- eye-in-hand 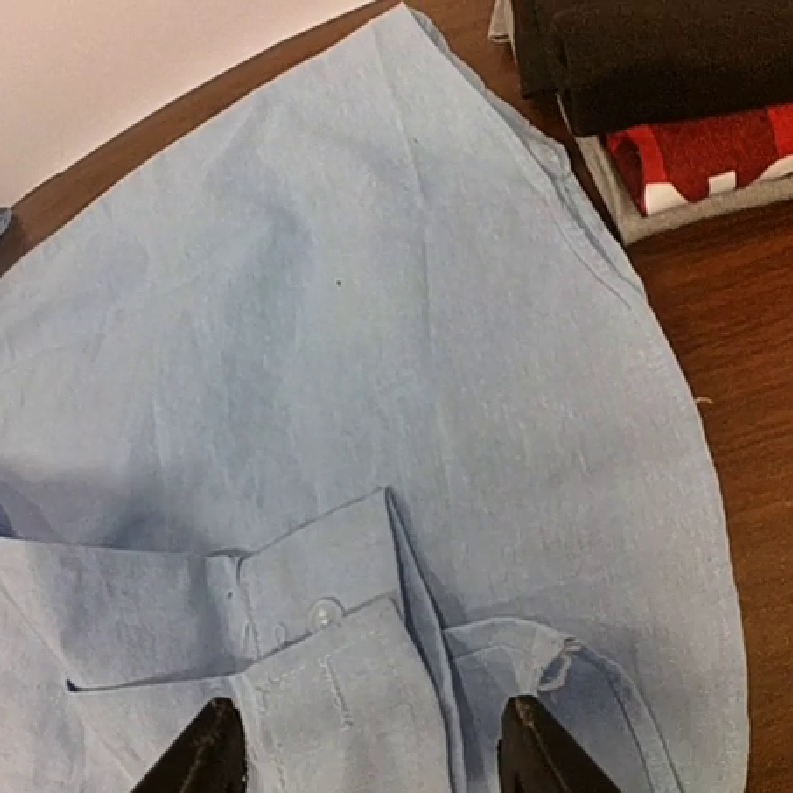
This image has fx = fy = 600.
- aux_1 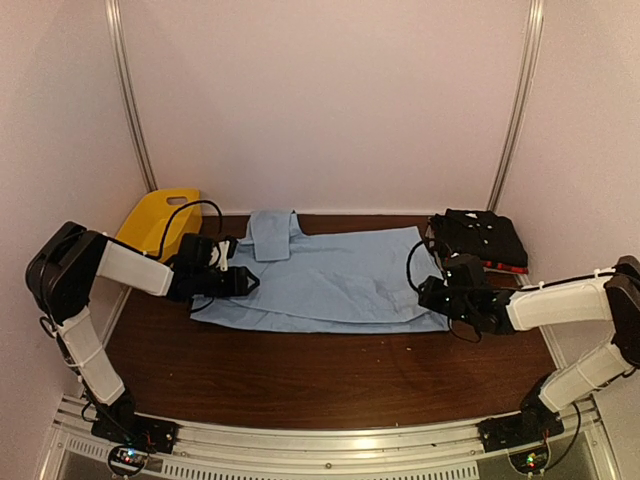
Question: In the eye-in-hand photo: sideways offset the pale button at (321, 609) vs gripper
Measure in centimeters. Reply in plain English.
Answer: The TCP must translate sideways to align with the pale button at (321, 609), by 1.4 cm to the left.

